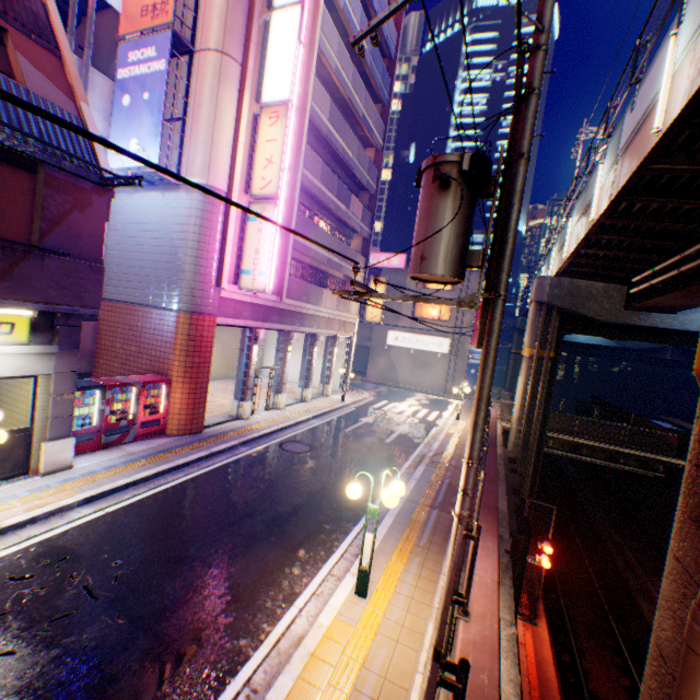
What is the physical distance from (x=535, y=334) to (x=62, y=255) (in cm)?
2133

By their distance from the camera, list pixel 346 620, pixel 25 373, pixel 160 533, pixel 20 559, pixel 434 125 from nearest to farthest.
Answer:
pixel 346 620, pixel 20 559, pixel 160 533, pixel 25 373, pixel 434 125

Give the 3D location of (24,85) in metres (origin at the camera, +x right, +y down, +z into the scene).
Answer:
(-7.10, -5.76, 7.64)

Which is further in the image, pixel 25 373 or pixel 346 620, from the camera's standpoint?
pixel 25 373

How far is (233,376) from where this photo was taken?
2586 cm

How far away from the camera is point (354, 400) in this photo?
23797 mm

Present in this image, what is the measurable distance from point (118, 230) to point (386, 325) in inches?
1009

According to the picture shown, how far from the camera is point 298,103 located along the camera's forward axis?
1590 centimetres

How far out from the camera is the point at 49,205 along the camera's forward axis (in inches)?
293

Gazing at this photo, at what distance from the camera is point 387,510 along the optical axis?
9.92 metres

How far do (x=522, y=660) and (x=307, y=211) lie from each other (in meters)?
22.7

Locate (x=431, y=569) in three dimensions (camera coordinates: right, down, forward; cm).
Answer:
(171, 459, 732)

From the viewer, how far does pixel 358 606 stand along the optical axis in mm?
6062

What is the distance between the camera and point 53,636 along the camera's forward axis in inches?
197

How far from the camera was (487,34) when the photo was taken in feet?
191

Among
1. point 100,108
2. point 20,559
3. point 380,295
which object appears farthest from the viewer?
point 100,108

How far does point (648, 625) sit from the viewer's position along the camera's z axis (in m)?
15.7

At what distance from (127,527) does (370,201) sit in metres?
24.2

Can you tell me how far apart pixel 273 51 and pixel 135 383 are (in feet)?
42.5

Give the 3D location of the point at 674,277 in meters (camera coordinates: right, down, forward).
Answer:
(12.28, -2.76, 13.26)

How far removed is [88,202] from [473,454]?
9713mm

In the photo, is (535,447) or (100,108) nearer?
(100,108)
